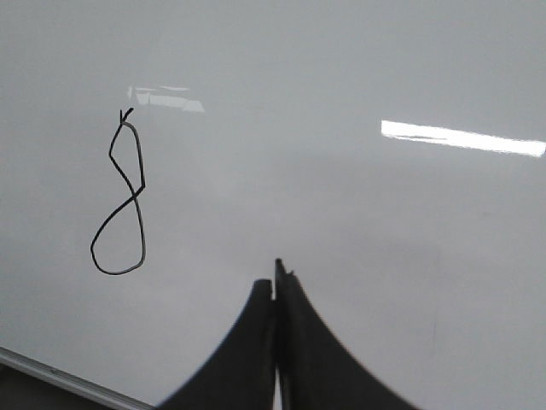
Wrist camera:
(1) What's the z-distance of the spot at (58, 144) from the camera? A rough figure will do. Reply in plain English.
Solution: The z-distance from the camera to the spot at (58, 144) is 43 cm.
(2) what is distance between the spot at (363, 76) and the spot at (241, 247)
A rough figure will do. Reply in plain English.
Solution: The straight-line distance between the spot at (363, 76) and the spot at (241, 247) is 17 cm.
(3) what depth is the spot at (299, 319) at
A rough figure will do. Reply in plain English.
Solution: Seen from the camera, the spot at (299, 319) lies at a depth of 9 cm.
